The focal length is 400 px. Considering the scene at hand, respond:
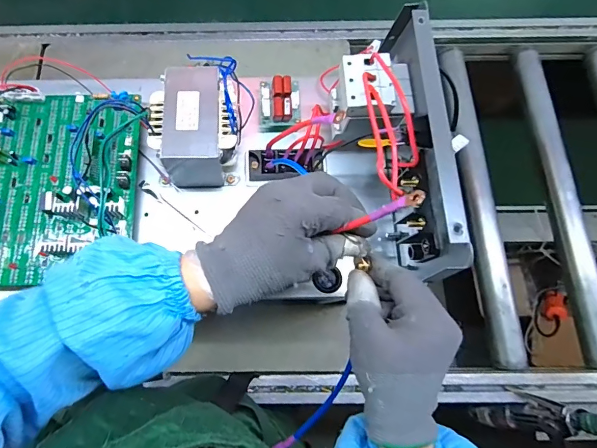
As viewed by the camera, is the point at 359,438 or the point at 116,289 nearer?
the point at 116,289

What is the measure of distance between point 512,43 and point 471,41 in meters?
0.079

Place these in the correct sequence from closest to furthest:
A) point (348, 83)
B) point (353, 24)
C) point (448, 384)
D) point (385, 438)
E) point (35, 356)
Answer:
point (35, 356) → point (385, 438) → point (348, 83) → point (448, 384) → point (353, 24)

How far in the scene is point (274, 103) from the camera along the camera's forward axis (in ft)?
1.410

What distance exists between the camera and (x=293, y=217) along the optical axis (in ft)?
0.907

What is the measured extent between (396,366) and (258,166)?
0.233 metres

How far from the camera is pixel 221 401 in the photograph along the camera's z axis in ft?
1.439

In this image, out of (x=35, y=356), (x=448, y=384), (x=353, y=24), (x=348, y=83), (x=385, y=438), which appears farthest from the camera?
(x=353, y=24)

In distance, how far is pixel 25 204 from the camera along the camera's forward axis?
1.265ft

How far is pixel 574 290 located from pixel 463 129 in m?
0.325

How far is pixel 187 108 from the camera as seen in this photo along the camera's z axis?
1.189ft

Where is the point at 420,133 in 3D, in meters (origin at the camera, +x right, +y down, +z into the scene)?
(0.098, -0.076, 0.344)

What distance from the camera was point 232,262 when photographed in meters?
0.276

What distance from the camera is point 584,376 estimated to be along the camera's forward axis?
697 mm

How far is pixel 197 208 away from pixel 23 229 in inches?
7.04

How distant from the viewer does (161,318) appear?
26.1cm

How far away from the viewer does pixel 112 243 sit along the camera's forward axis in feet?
0.939

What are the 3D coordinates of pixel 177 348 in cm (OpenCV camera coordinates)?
(-8.9, 8.9, 28.8)

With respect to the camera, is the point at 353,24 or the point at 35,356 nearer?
the point at 35,356

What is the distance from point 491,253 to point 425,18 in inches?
19.59

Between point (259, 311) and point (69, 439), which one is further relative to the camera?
point (259, 311)

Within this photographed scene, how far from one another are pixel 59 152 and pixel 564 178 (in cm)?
81.3

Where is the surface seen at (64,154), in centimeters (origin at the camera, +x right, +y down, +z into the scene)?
(-25.3, -7.5, 40.1)
